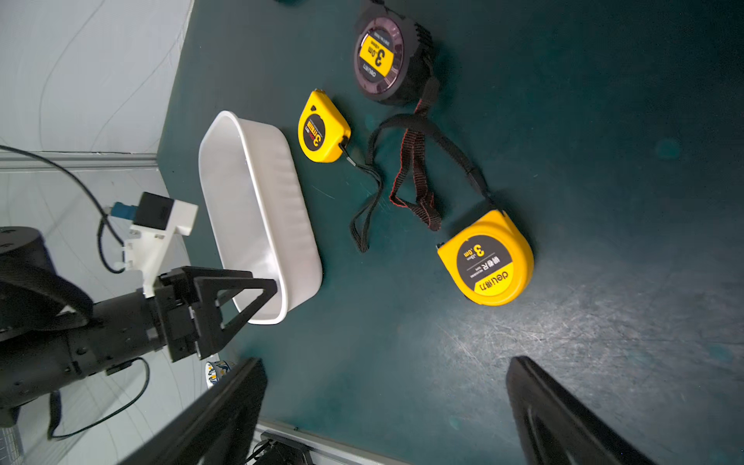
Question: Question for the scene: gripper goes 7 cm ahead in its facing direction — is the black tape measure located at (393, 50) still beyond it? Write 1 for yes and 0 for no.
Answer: 1

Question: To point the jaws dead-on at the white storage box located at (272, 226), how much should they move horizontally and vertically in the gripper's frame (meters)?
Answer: left 0.121 m, down 0.042 m

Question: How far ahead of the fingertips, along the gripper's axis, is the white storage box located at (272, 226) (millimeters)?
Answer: 197 mm

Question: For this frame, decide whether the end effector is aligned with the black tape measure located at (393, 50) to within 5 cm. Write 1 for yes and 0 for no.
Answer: 0

